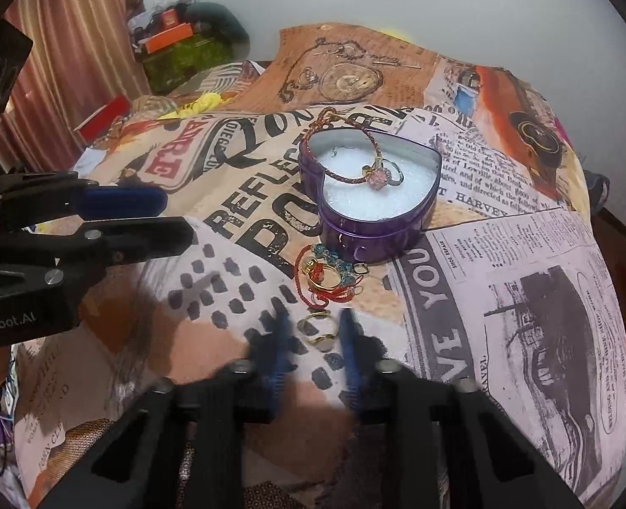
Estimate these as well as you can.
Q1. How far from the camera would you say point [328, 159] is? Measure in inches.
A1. 6.7 inches

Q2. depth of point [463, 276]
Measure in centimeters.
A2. 13.5 centimeters

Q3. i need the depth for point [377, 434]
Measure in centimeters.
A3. 8.4 centimeters

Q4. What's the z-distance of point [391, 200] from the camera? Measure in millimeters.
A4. 148 millimeters

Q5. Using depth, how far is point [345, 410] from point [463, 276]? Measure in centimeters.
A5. 10.0 centimeters

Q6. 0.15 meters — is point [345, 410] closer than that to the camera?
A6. yes

